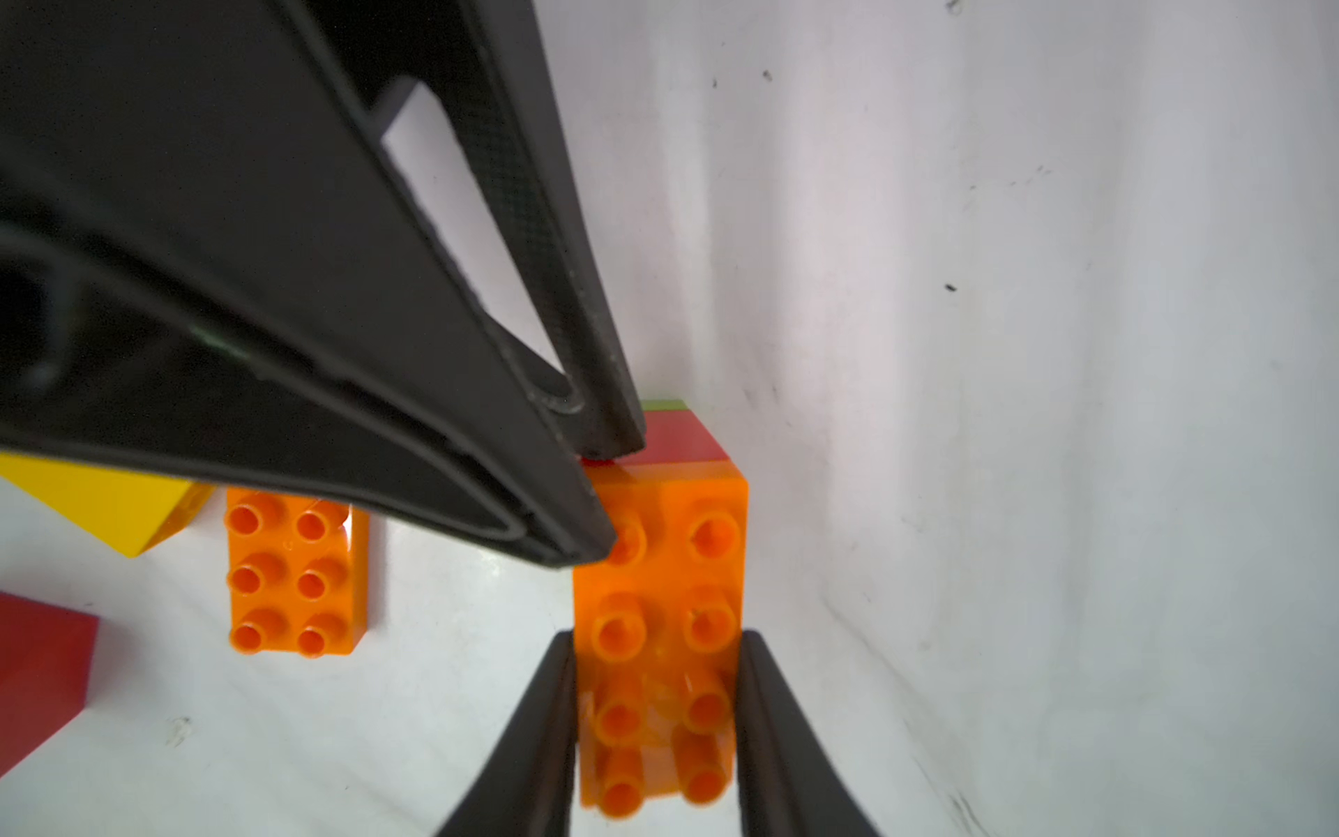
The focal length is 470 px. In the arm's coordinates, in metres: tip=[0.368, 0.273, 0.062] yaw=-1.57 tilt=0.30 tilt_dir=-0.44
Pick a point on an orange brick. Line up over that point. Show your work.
Orange brick: at (664, 580)
Spot straight below the gripper: (657, 668)
Gap right in the image ~ 0.000 m
Gap up in the image ~ 0.024 m
Image right, in the arm's axes = (cos(yaw), sin(yaw)) = (cos(-1.57), sin(-1.57)) = (0.001, -1.000)
Image up, in the arm's axes = (-sin(yaw), cos(yaw)) = (1.000, 0.001)
Move = gap right * image right + gap up * image up = 0.000 * (0.001, -1.000) + 0.024 * (1.000, 0.001) = (0.024, 0.000) m
Target = tip + move = (0.368, 0.273) + (0.024, 0.000) = (0.392, 0.273) m
Distance to move = sqrt(0.024**2 + 0.000**2) = 0.024 m
Lined up before the move (within 0.02 m)? 0.024 >= 0.02, so no
